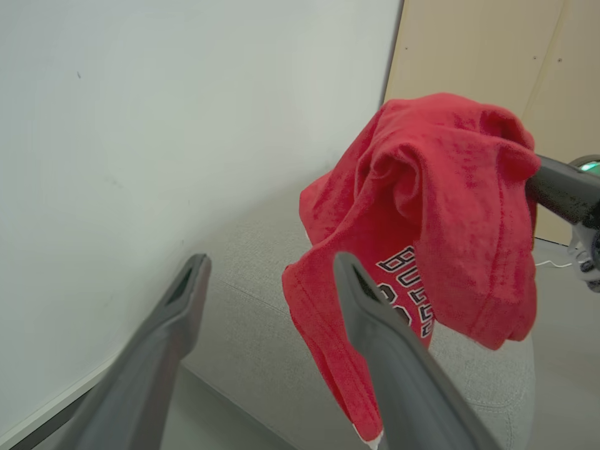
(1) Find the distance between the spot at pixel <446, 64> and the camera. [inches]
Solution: In this image, the depth of the spot at pixel <446, 64> is roughly 51.7 inches.
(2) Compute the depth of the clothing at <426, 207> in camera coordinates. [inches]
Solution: The z-distance from the camera to the clothing at <426, 207> is 6.3 inches.
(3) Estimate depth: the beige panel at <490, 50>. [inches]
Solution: From the viewpoint of this photo, the beige panel at <490, 50> is 46.4 inches away.
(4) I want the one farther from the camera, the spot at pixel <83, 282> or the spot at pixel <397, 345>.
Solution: Of the spot at pixel <83, 282> and the spot at pixel <397, 345>, the one sitting further away is the spot at pixel <83, 282>.
